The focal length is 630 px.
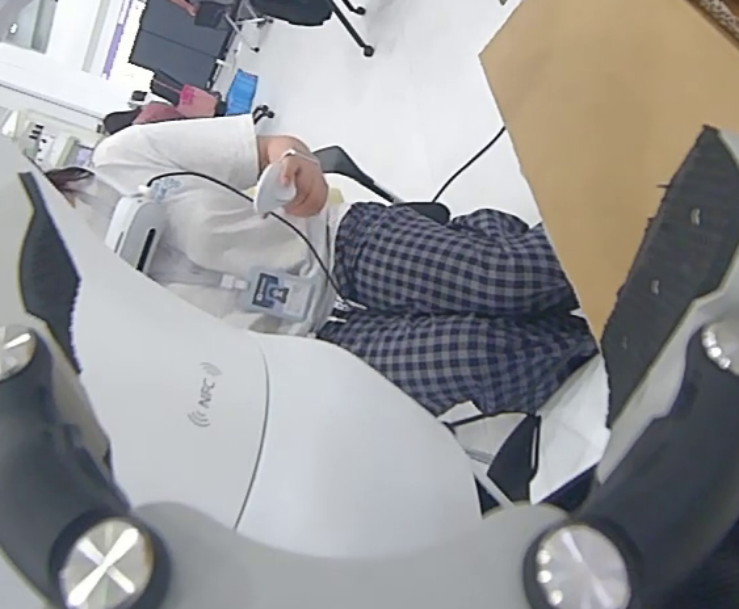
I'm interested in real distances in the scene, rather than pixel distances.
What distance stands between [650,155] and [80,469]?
0.866 feet

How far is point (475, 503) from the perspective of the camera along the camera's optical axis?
1.580ft

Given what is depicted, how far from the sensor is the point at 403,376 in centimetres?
95.0

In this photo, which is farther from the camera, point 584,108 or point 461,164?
point 461,164

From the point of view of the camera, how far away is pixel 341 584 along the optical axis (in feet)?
0.21

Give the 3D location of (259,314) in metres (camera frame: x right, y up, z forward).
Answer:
(-0.186, -0.015, 1.037)

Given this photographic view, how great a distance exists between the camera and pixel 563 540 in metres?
0.06

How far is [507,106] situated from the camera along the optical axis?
1.233 ft

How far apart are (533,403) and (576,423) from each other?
7.6 centimetres

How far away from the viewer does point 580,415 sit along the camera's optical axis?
87.1 centimetres

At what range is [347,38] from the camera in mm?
3221

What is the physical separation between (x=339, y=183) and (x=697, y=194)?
4.097 feet

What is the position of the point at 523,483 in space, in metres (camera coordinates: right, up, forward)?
(0.194, -0.231, 0.893)

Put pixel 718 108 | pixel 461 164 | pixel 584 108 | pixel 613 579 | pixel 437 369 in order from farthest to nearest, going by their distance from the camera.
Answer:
pixel 461 164 → pixel 437 369 → pixel 584 108 → pixel 718 108 → pixel 613 579

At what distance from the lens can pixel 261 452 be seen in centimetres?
37.4

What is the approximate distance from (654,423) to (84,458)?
67 mm

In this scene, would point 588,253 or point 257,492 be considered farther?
point 257,492

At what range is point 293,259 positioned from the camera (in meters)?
1.05

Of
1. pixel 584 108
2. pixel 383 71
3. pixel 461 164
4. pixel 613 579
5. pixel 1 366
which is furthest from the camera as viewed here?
pixel 383 71

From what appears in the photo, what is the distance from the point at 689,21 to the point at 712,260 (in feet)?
0.79

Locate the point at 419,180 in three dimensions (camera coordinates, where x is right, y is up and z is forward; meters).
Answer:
(0.152, 0.426, 2.178)

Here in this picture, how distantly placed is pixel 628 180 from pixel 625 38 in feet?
0.27

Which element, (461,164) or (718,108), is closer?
(718,108)
